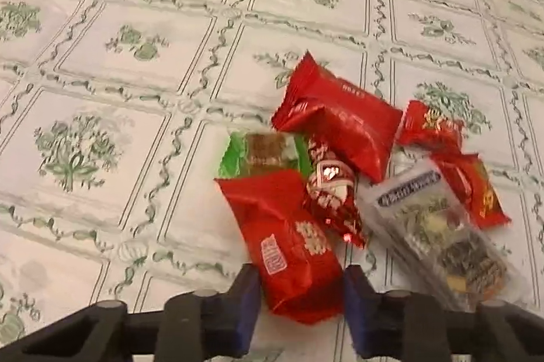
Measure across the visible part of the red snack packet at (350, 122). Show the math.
Actual size ~ 6.1 cm
Edge pixels: (286, 87), (392, 145)
Size in pixels = sqrt((392 - 286)**2 + (145 - 87)**2) = 121 px
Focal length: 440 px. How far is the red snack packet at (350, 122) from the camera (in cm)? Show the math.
Depth = focal length * actual size / size in pixels = 440 * 6.1 / 121 = 22.2 cm
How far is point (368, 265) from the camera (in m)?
0.19
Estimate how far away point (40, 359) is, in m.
0.06
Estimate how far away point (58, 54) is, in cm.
23.6
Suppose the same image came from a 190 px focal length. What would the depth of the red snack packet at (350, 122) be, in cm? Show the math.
Depth = focal length * actual size / size in pixels = 190 * 6.1 / 121 = 9.6 cm
